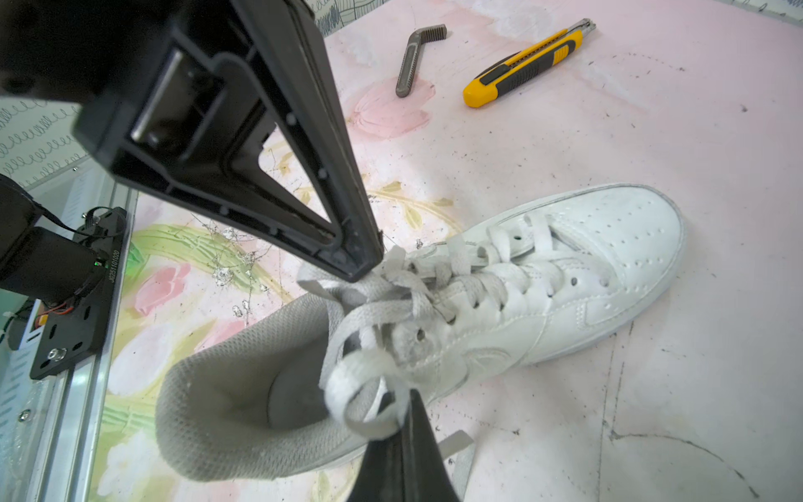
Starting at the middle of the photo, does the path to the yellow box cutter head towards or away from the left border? Away from
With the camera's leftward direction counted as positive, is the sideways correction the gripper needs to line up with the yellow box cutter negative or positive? Negative
